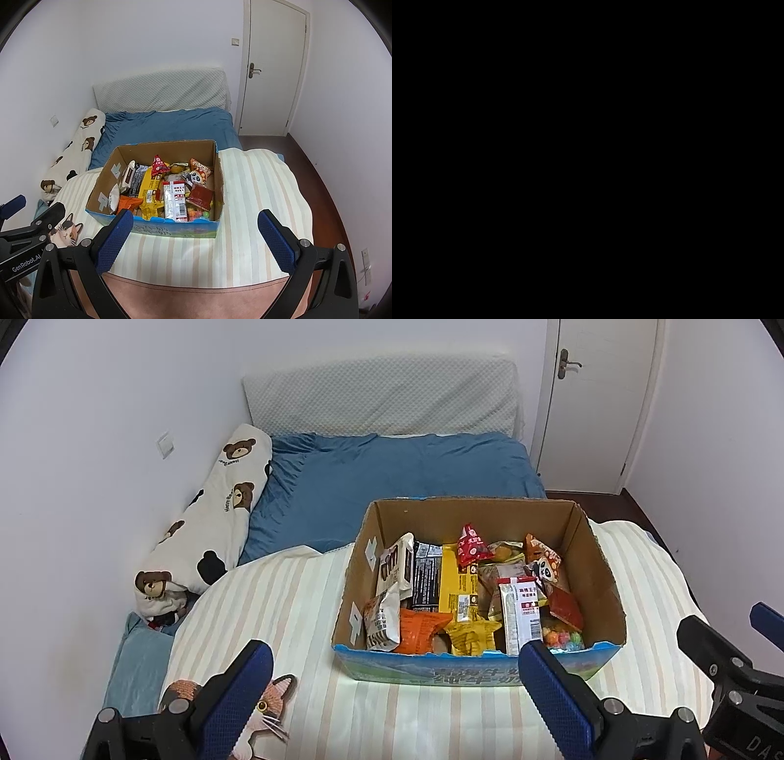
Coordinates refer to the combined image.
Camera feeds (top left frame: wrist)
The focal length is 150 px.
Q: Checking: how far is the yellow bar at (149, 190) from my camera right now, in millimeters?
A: Depth: 340 millimeters.
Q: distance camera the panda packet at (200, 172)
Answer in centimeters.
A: I'd say 46.9 centimeters.
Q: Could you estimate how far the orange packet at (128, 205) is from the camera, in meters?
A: It's 0.311 meters away.
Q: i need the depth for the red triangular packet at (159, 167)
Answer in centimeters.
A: Estimated at 39.4 centimeters.
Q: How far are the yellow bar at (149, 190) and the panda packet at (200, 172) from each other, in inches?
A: I get 7.2 inches.
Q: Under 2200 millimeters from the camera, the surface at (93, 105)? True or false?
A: True
